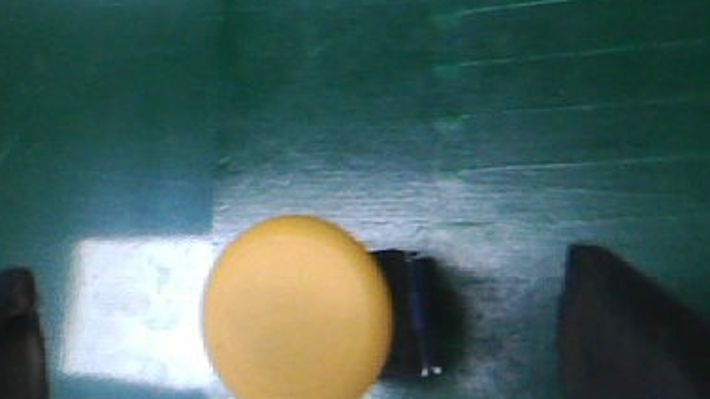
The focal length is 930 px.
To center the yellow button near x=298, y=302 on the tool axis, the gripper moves 0.2 centimeters left and 3.5 centimeters down.
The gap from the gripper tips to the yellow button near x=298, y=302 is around 6.7 centimeters.
